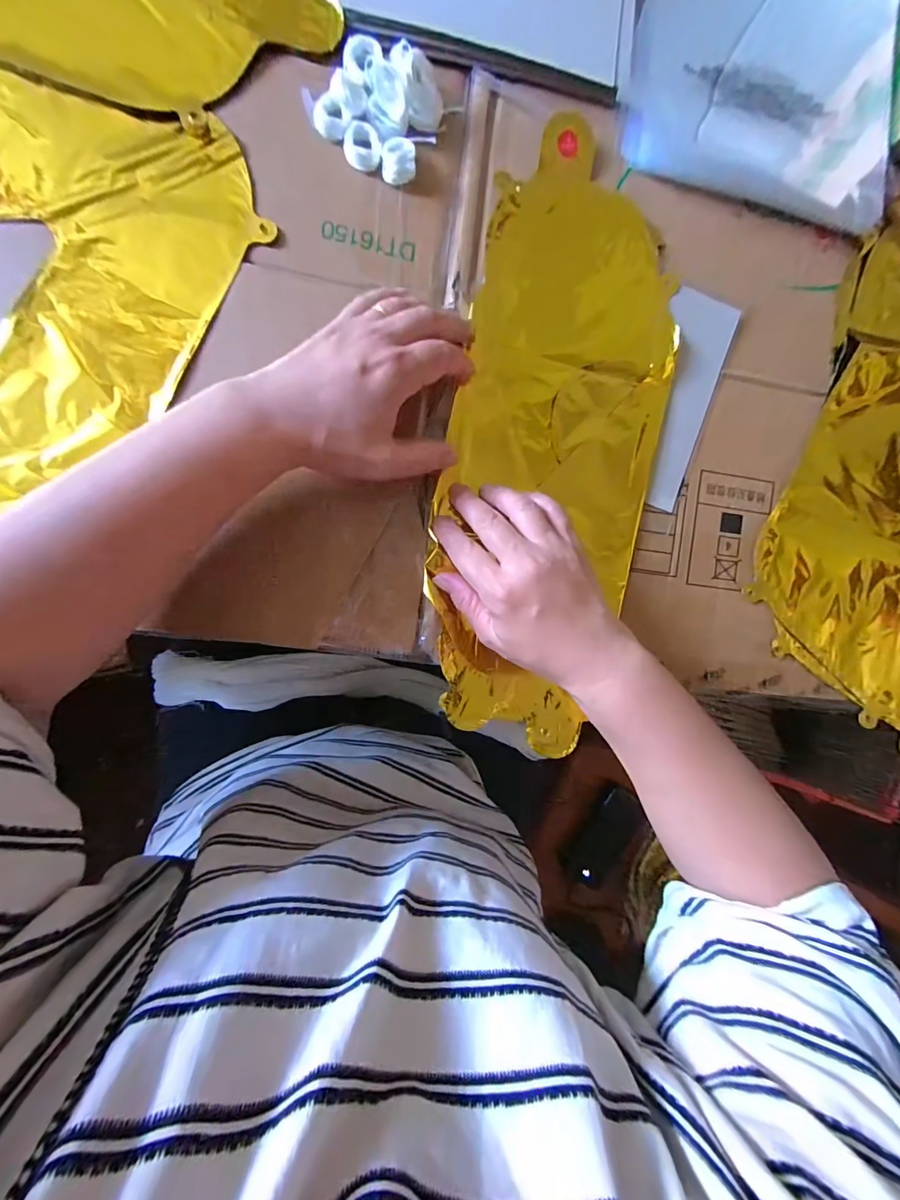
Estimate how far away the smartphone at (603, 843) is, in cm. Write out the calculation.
Edges: (631, 792), (573, 882)
Physical span parallel to the image plane ≈ 17.2 cm
Span in pixels = √((631 − 573)² + (882 − 792)²) = 107 px
Focal length ≈ 420 px
Depth = focal length × physical span / span in pixels = 420 × 17.2 / 107 = 67.5 cm
